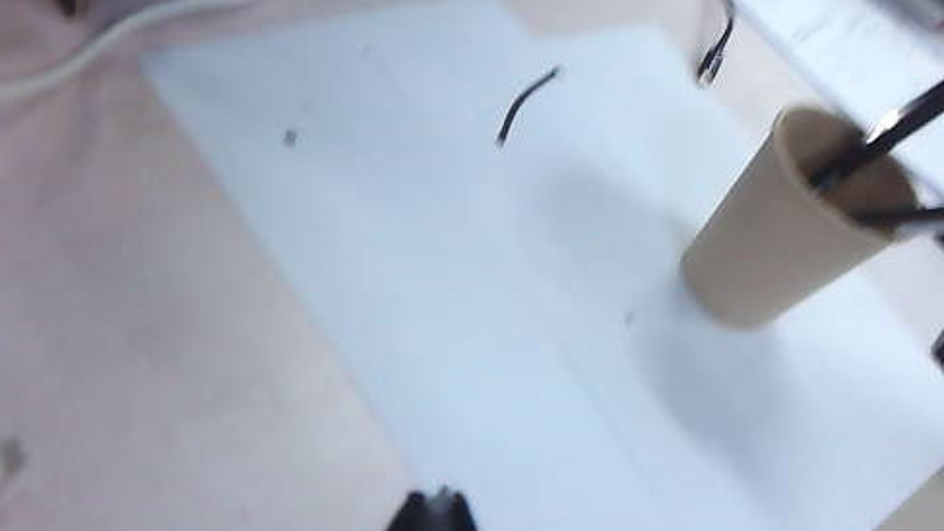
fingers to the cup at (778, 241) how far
Roughly 303 millimeters.
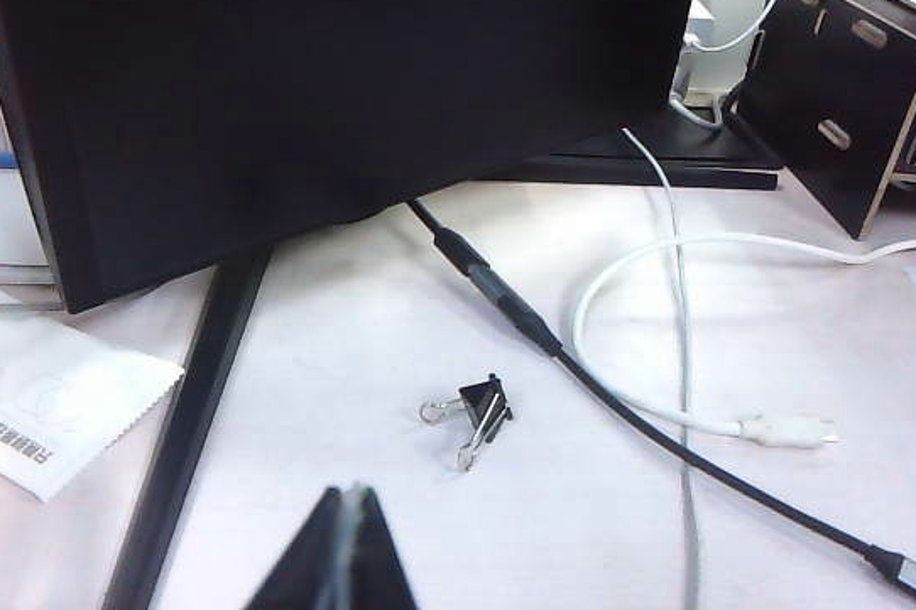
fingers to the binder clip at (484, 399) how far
Roughly 213 millimeters.
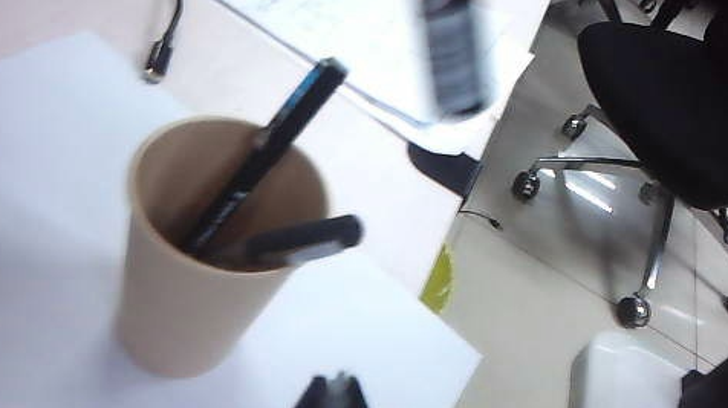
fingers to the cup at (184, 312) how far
Roughly 171 millimeters.
